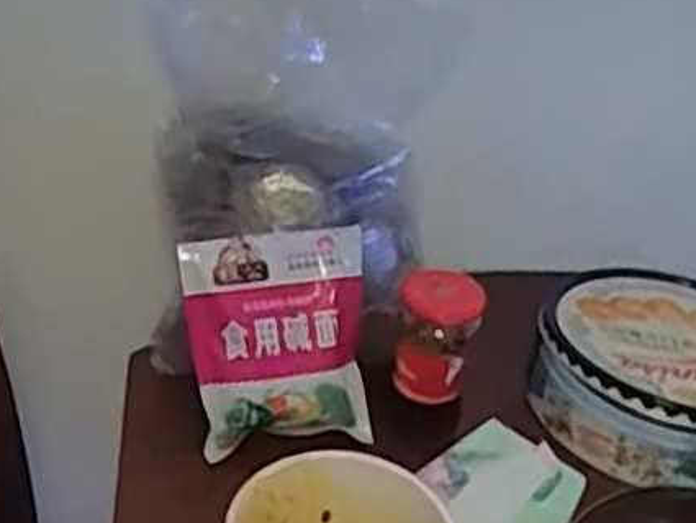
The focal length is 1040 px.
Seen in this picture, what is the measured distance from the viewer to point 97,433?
803 millimetres

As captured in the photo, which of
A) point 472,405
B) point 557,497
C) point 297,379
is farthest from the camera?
point 472,405

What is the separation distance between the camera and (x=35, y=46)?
781 millimetres

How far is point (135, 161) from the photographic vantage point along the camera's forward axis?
0.844m

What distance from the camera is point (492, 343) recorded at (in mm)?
946

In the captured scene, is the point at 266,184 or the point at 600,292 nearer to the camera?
the point at 266,184

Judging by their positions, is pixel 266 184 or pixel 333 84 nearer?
pixel 266 184

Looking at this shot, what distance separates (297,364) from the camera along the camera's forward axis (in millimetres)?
823

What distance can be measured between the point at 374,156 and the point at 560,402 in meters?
0.256

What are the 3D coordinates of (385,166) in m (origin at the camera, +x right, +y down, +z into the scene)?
(0.031, -0.080, 0.887)

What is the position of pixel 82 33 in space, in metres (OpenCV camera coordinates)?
(-0.214, -0.184, 0.835)

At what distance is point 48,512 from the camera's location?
841 mm

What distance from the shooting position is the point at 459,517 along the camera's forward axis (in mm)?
708

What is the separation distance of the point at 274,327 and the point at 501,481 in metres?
0.213

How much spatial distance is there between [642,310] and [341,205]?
29.8 cm

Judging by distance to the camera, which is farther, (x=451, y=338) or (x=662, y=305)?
(x=662, y=305)

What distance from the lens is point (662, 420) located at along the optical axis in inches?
32.24

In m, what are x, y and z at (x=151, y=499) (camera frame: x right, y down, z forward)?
(-0.161, 0.194, 0.842)

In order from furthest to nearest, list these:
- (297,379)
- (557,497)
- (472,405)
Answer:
(472,405)
(297,379)
(557,497)

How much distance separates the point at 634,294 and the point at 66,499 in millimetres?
531

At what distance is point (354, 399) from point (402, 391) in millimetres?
43

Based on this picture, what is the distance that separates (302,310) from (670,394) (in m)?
0.297

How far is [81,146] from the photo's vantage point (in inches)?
31.64
